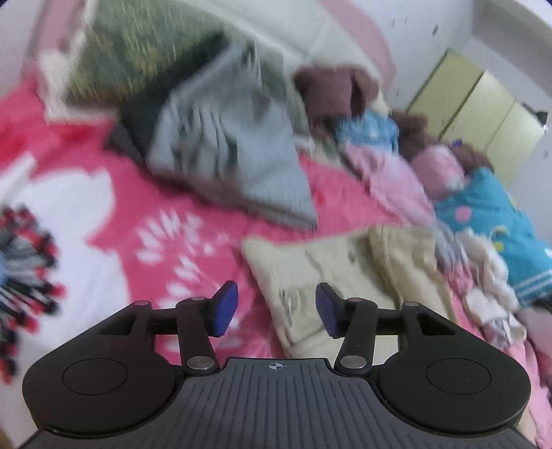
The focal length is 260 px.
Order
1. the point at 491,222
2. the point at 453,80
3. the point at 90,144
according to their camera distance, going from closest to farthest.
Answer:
the point at 90,144, the point at 491,222, the point at 453,80

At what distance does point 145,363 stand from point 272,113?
391 mm

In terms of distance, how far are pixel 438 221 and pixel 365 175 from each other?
233 mm

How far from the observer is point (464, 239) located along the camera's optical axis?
56.3 centimetres

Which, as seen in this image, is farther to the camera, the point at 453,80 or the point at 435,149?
the point at 453,80

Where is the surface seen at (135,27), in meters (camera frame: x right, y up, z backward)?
(-0.176, 0.250, -0.214)

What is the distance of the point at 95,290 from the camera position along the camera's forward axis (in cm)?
12.8

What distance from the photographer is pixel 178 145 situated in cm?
22.9

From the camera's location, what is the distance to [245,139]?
29.0cm

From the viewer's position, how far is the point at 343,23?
2.265 ft

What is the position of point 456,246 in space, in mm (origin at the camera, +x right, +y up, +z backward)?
(452, -48, -538)

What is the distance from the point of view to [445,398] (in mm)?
42

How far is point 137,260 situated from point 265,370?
142 millimetres

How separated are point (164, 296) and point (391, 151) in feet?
2.944

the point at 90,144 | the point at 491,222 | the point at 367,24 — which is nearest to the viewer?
the point at 90,144

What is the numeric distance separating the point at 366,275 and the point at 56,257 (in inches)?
12.99

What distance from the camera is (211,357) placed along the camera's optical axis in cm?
6.5

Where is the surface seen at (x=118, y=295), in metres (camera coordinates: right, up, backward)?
(-0.099, -0.042, -0.136)

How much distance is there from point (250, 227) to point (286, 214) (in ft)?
0.196

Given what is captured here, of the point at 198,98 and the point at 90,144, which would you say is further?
the point at 198,98

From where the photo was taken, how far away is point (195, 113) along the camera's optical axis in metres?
0.244

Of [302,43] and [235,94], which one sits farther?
[302,43]

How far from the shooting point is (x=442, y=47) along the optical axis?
134.9 cm
